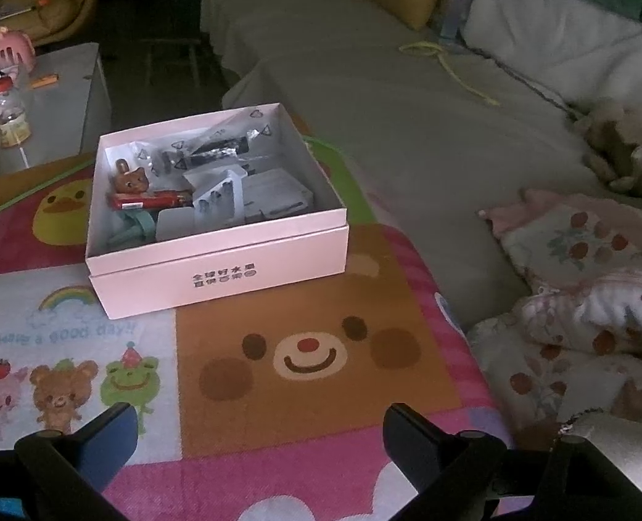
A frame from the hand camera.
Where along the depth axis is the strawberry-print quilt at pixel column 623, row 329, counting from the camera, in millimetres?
339
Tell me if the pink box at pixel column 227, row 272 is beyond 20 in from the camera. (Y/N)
N
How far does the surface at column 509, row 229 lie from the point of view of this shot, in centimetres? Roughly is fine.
54
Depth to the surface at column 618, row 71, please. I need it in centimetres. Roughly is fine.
73
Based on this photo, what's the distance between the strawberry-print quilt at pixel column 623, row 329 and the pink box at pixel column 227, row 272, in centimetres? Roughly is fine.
34
